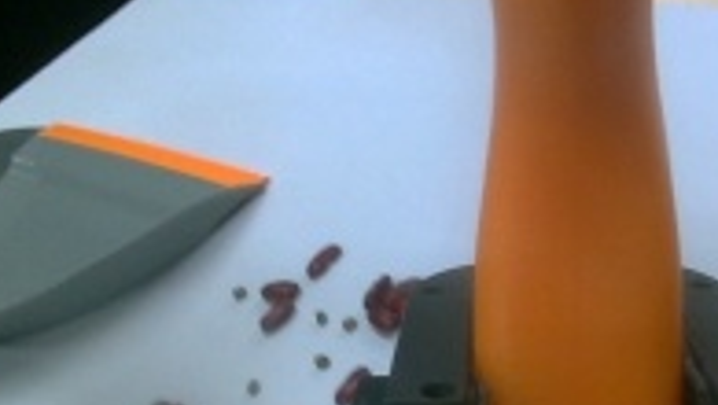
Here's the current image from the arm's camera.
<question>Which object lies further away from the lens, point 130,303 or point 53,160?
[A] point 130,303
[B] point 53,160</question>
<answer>[B]</answer>
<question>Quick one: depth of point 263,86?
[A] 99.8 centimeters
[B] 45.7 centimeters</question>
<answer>[B]</answer>
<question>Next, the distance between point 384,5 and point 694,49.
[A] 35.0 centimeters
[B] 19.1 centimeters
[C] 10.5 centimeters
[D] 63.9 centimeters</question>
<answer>[B]</answer>
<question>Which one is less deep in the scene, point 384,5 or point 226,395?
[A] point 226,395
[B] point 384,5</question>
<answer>[A]</answer>
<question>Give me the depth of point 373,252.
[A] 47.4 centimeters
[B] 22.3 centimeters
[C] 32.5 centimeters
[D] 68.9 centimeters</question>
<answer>[C]</answer>
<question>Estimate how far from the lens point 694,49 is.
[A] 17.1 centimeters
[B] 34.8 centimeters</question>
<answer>[B]</answer>
